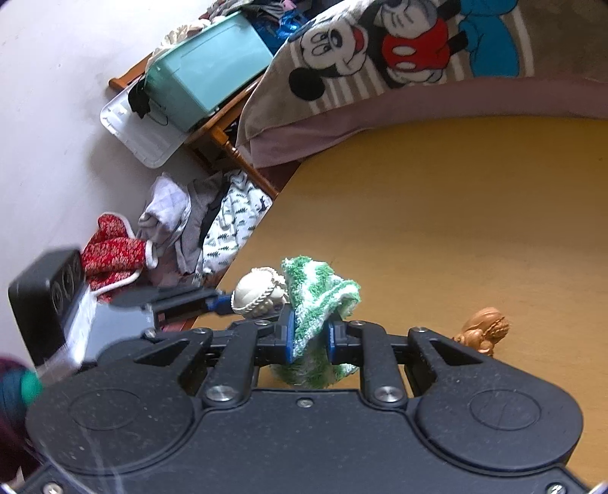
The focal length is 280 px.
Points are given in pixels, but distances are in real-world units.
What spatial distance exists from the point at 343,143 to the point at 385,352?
424mm

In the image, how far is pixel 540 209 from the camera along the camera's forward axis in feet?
0.608

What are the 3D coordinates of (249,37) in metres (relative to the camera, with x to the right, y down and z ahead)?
(-0.230, -0.821, 0.883)

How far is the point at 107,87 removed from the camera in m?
0.872

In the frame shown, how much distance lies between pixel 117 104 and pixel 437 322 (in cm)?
128.3

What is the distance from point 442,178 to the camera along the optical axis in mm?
278

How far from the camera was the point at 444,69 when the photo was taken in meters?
0.264

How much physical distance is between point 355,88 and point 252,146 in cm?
22.3

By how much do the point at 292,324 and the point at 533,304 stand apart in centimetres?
17.5

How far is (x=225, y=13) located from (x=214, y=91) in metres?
0.409

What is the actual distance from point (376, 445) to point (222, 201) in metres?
1.029

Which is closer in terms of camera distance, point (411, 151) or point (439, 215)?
point (439, 215)

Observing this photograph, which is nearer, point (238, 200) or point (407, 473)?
point (407, 473)

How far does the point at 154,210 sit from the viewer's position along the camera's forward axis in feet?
2.831

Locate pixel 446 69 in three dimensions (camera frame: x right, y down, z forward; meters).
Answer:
(0.168, -0.212, 0.263)

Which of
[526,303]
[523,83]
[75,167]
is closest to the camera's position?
[526,303]

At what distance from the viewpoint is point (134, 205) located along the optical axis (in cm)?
104.9

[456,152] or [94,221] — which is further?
[94,221]

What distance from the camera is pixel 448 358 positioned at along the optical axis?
0.072 meters

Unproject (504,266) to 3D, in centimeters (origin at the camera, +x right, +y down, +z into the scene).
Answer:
(15.5, 1.8, 18.3)

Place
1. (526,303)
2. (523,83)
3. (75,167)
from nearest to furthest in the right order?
(526,303), (523,83), (75,167)

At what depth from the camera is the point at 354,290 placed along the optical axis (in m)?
0.121

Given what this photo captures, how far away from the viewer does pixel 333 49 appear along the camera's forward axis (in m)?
0.322
